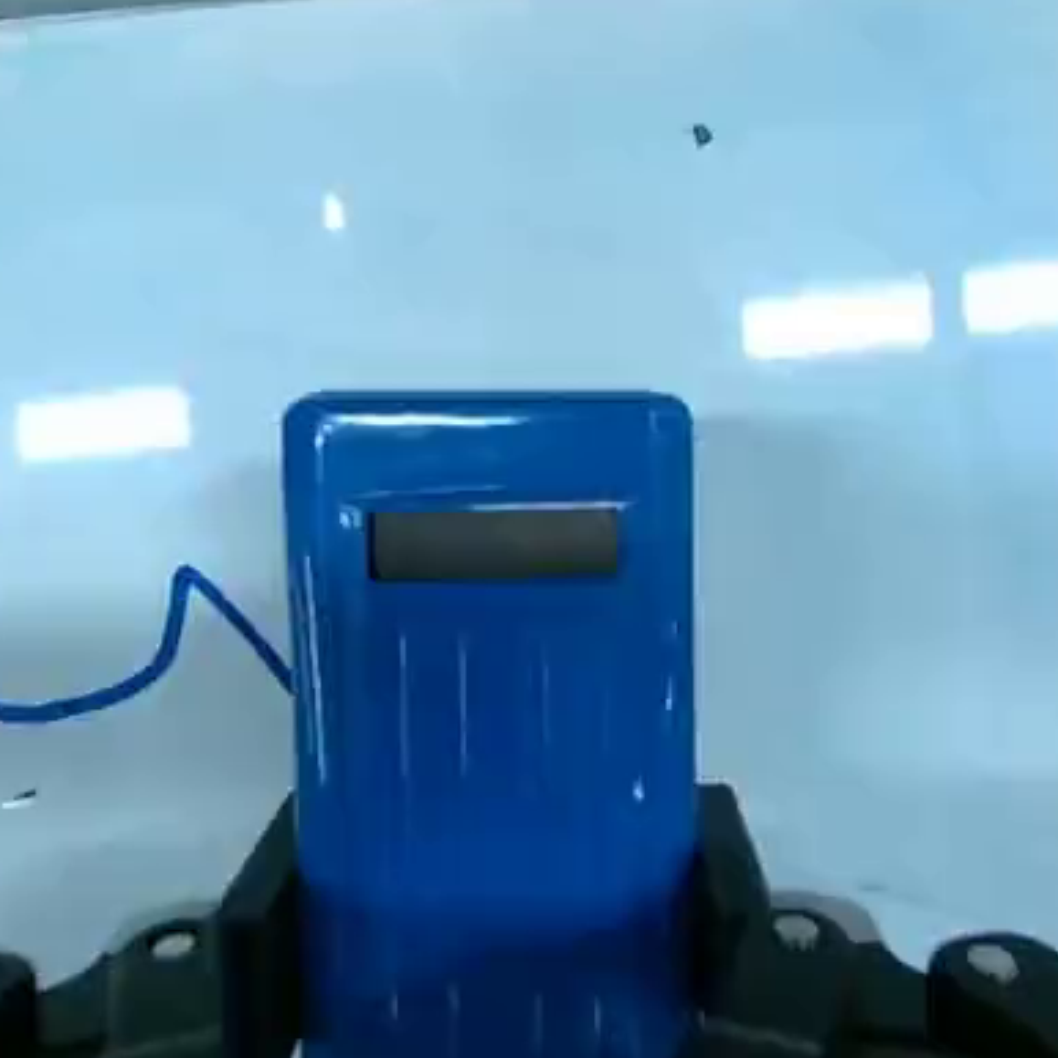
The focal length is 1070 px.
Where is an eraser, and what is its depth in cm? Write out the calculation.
Location: (489, 694)
Edge pixels: (298, 751), (695, 745)
Apparent span = sqrt((695 - 298)^2 + (751 - 745)^2) = 397 px
Real span: about 4.7 cm
Depth = focal length * real span / apparent span = 1070 * 4.7 / 397 = 12.7 cm
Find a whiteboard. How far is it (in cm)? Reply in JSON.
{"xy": [903, 612], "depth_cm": 19.0}
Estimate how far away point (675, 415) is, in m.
0.125
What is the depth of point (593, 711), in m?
0.125
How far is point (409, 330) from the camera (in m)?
0.195
